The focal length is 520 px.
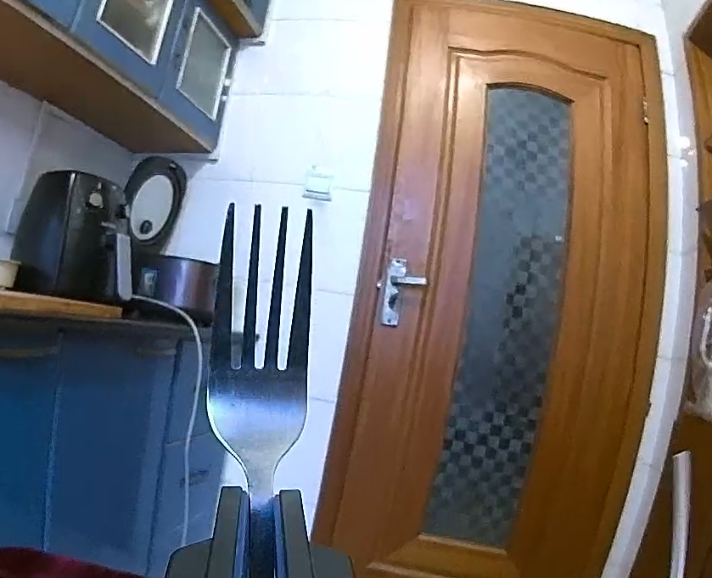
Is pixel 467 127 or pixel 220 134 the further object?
pixel 220 134

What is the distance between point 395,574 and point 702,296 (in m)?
1.11

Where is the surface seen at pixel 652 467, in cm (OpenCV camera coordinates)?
(84.6, 44.8, 123.2)

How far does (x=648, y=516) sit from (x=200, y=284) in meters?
1.33

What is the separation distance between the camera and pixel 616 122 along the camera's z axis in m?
1.39

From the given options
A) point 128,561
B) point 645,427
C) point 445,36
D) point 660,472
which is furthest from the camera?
point 445,36

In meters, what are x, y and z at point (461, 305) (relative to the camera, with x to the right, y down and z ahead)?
(0.281, 0.038, 1.380)

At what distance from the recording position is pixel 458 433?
1348 mm

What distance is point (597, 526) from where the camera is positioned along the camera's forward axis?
1.25 m

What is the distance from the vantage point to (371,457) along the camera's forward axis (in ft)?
4.46

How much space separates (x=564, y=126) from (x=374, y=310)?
2.590ft

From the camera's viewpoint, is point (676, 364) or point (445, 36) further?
point (445, 36)

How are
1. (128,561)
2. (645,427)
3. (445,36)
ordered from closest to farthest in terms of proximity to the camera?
1. (128,561)
2. (645,427)
3. (445,36)

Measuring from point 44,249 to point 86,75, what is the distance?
1.365 feet

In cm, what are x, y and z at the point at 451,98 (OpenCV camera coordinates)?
(29.3, -56.0, 145.4)

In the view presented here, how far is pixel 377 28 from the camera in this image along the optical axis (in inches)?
60.46

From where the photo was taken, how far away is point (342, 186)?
149.0cm

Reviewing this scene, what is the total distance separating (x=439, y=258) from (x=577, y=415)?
1.858 feet

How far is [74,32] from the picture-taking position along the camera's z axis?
848 mm

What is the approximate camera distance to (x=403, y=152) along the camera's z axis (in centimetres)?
145.1

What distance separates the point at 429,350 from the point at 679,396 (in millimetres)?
712

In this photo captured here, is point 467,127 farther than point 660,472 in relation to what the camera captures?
Yes

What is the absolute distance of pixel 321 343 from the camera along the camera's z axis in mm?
1443
